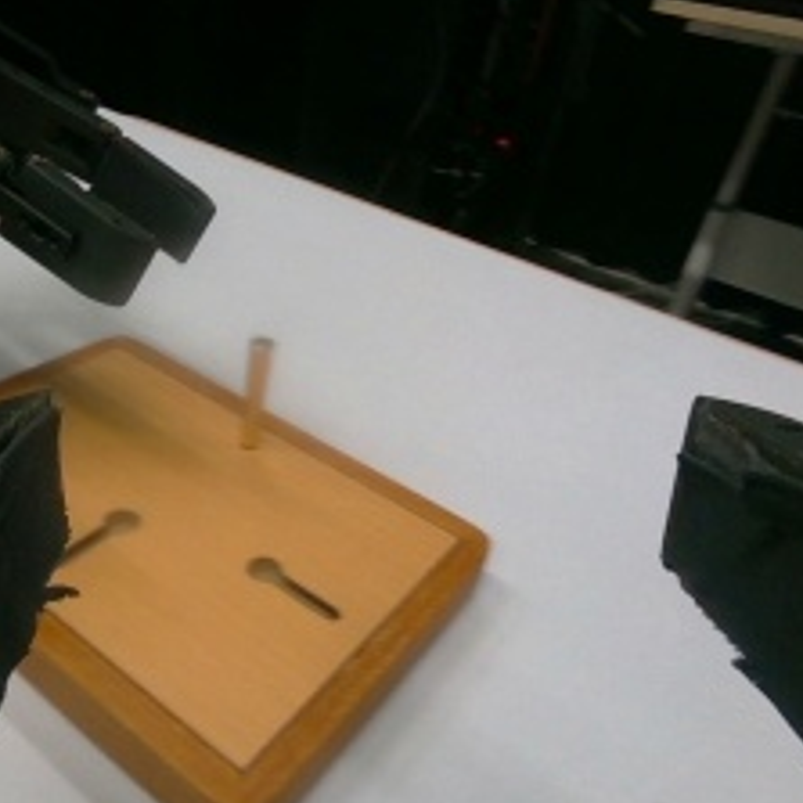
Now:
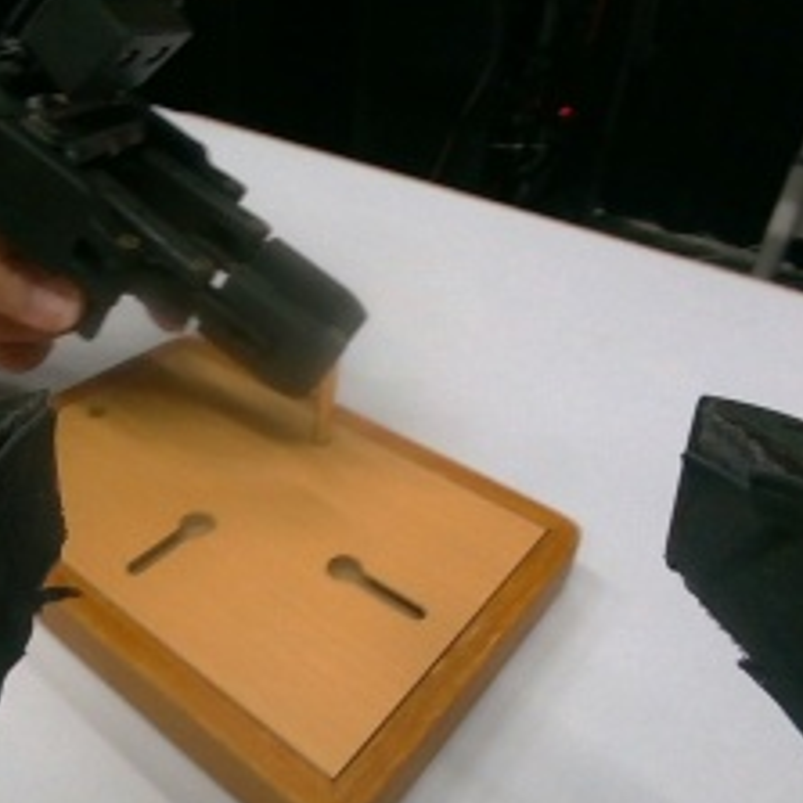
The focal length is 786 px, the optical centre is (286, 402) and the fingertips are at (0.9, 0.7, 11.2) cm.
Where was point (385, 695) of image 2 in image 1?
[297, 691]
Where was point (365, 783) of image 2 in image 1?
[274, 774]
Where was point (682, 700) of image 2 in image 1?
[578, 703]
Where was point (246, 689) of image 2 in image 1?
[162, 683]
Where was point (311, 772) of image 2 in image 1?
[222, 764]
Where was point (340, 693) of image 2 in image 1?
[254, 688]
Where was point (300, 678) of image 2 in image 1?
[216, 673]
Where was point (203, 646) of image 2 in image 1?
[122, 640]
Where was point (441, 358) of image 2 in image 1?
[368, 372]
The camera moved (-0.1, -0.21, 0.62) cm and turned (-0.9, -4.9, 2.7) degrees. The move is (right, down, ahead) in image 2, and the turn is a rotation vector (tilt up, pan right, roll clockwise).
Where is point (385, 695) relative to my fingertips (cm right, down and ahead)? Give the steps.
Same point in image 1: (297, 691)
Lens distortion: small
Without the rotation = (297, 691) rotated by (0.9, 4.9, -2.7) degrees = (378, 676)
Shift in y = 676 − 695 = -19 px
Pixels from centre = 676 − 402 = 274 px
Depth = (focal length × move down − pixels from centre × move ahead) ÷ shift = (786 × (-0.21) − 274 × 0.62) ÷ (-19) = (-165.06 − 169.88) ÷ (-19) = -334.94 ÷ (-19) = 17.6 cm
Right of the camera = (x − centre x) × depth ÷ focal length = (385 − 286) × 17.6 ÷ 786 = 2.2 cm
Down from the camera = (y − centre y) × depth ÷ focal length = (695 − 402) × 17.6 ÷ 786 = 6.6 cm
From the fingertips = (right, down, depth) − fingertips = (2.2, 6.6, 17.6) − (0.9, 0.7, 11.2) = (1.3, 5.9, 6.4) cm
Would closing now pinch that exact spot? no
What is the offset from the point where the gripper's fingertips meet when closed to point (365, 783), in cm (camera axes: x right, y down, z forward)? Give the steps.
Same point in image 1: (274, 774)
Lens distortion: small
Without the rotation = (274, 774) rotated by (0.9, 4.9, -2.7) degrees = (358, 759)
Shift in y = 759 − 783 = -24 px
Pixels from centre = 759 − 402 = 357 px
Depth = (focal length × move down − pixels from centre × move ahead) ÷ shift = (786 × (-0.21) − 357 × 0.62) ÷ (-24) = (-165.06 − 221.34) ÷ (-24) = -386.4 ÷ (-24) = 16.1 cm
Right of the camera = (x − centre x) × depth ÷ focal length = (365 − 286) × 16.1 ÷ 786 = 1.6 cm
Down from the camera = (y − centre y) × depth ÷ focal length = (783 − 402) × 16.1 ÷ 786 = 7.8 cm
From the fingertips = (right, down, depth) − fingertips = (1.6, 7.8, 16.1) − (0.9, 0.7, 11.2) = (0.7, 7.1, 4.9) cm
Would closing now pinch that exact spot? no
